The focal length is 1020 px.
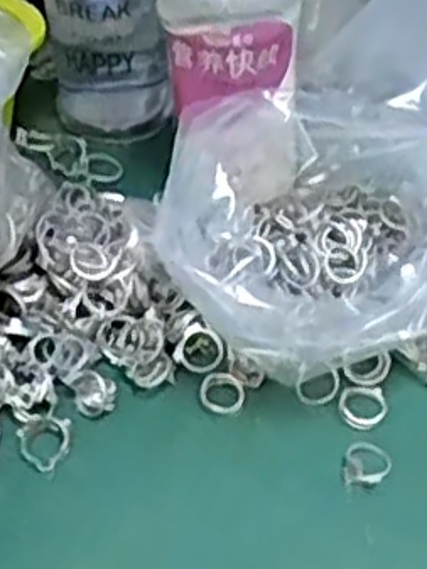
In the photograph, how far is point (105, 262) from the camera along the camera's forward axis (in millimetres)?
477

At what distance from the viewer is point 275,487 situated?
0.432 metres

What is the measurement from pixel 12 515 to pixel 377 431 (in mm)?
158

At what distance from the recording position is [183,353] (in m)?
0.478

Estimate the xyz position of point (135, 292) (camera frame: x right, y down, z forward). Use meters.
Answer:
(-0.035, 0.004, 0.476)

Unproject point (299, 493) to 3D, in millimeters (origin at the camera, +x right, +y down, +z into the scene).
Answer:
(37, 89, 429)

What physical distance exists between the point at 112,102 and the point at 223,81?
131 mm

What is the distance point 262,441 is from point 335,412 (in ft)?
0.116

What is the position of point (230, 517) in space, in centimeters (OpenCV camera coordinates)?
(0.7, 9.8, 42.4)

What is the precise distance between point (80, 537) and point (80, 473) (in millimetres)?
31

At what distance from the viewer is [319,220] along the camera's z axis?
499 millimetres

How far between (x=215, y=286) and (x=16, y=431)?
0.373 feet

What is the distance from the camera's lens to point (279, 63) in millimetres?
495

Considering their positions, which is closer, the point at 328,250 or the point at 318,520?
the point at 318,520

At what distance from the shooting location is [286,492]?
430mm

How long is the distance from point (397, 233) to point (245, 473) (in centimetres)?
14.8

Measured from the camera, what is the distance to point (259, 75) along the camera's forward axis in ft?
1.653

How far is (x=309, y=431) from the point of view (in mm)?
450

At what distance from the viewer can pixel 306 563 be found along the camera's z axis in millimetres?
405
